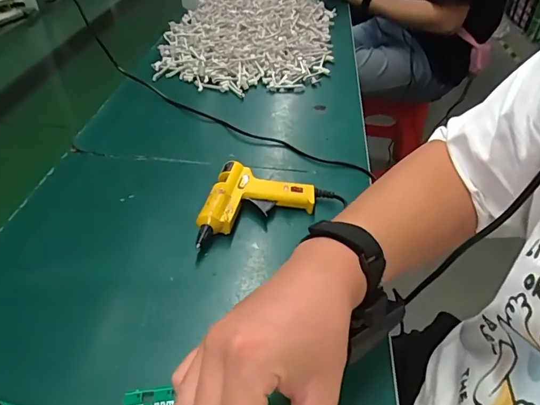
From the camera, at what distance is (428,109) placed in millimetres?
1466

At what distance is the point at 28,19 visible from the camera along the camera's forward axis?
107.8 cm

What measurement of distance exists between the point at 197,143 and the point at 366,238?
0.38 meters

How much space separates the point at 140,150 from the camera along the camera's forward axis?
23.86 inches

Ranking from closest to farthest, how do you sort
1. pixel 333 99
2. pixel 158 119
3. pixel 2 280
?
pixel 2 280 → pixel 158 119 → pixel 333 99

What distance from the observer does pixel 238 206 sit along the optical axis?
49.4 centimetres

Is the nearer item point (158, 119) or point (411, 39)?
point (158, 119)

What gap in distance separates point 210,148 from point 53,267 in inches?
10.95

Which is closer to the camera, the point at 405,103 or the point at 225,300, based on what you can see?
the point at 225,300

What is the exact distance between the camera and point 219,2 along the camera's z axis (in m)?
1.10

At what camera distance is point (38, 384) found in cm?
34.1

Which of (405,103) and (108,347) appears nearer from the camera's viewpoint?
(108,347)

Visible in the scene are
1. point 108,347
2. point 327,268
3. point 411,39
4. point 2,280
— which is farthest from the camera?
point 411,39

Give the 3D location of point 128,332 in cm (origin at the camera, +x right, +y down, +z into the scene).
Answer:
(-13.2, 12.1, 38.1)

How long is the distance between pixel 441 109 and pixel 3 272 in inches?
57.30

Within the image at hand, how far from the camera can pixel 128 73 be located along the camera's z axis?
740 millimetres

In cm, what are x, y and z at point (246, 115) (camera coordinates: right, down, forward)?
(-3.9, -14.6, 69.4)

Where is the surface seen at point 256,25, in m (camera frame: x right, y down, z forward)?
(-0.032, -0.409, 0.957)

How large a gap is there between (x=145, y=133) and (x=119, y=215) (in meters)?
0.18

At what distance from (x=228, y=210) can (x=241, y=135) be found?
203 millimetres

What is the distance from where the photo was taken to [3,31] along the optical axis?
3.162 feet

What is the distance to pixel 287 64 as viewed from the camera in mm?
824

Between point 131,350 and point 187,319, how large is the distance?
0.188 ft
